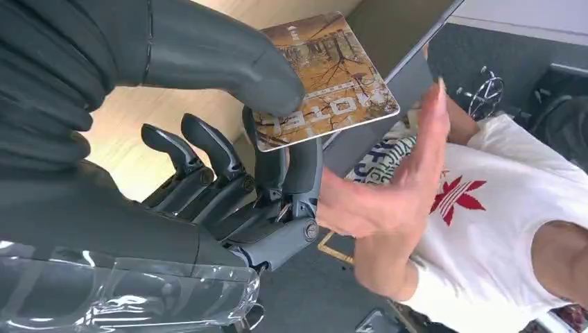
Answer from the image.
**Question:** Am I right that point (212, 118) is closer to the camera than point (406, 38), or not? (yes/no)
**Answer:** no

**Question:** the depth at point (138, 157), in centimetres?
**Answer:** Looks like 41.9 cm.

**Question:** Measure the straight-line distance from point (98, 140) to point (127, 128). (in centimetres)
**Answer:** My estimate is 3.8 cm.

**Question:** Quick check: how far is point (406, 38) from point (125, 121), in centimetres?
**Answer:** roughly 34.8 cm

**Question:** how far point (138, 157) from point (212, 118)
(in centimetres)
**Answer:** It's about 11.7 cm.

**Question:** Distance of point (127, 128) from the lens, in centimetres?
**Answer:** 39.4 cm.

**Question:** Is point (98, 140) less than 30 cm from the camera? (yes/no)
**Answer:** no

**Question:** How far is point (209, 114) from where the picture was taken, in centimetres?
**Answer:** About 43.9 cm.

